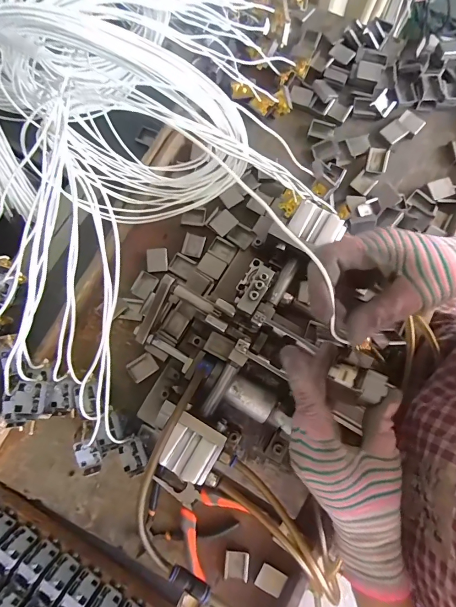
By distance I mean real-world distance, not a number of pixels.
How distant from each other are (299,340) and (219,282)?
0.131 m

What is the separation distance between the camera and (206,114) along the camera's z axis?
0.328 meters

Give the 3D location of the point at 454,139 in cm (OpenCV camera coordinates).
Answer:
(31.7, -22.9, 50.3)

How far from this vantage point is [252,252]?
1.528ft

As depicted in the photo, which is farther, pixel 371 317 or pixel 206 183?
pixel 206 183

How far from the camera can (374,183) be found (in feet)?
1.592

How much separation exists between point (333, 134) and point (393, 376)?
0.333 metres

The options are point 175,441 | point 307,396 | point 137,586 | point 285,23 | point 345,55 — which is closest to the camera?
point 307,396

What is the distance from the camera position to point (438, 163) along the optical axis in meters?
0.501

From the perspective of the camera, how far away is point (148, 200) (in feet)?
1.514

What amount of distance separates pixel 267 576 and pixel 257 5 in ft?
2.299

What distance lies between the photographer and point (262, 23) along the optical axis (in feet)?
1.571

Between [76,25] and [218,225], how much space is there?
0.815 feet

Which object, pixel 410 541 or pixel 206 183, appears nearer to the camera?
pixel 410 541

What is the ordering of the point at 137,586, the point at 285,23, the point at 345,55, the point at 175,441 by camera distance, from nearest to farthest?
the point at 175,441 < the point at 137,586 < the point at 285,23 < the point at 345,55

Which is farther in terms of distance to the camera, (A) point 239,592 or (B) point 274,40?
(B) point 274,40

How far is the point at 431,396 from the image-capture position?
317 mm

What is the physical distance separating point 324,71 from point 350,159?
0.139 m

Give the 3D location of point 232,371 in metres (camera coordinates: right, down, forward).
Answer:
(0.005, 0.075, 0.397)

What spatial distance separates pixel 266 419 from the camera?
401mm

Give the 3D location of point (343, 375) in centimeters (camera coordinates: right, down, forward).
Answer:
(9.6, 6.0, 29.9)

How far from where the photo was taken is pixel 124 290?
46.7 centimetres

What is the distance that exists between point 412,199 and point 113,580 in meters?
0.586
